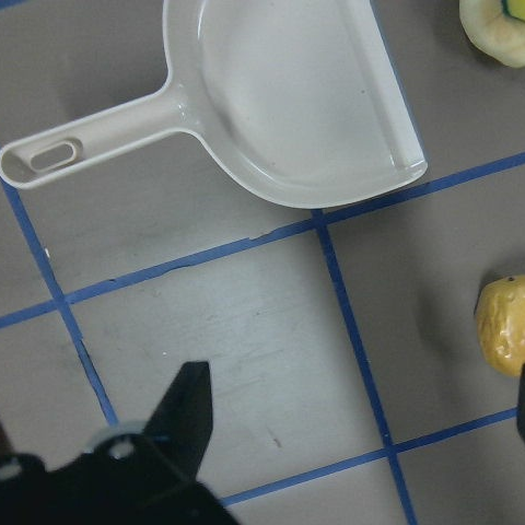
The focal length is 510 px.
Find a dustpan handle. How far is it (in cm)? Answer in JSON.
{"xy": [38, 159], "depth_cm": 42.1}
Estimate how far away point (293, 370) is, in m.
0.458
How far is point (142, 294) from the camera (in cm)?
44.4
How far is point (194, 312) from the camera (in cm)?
44.8
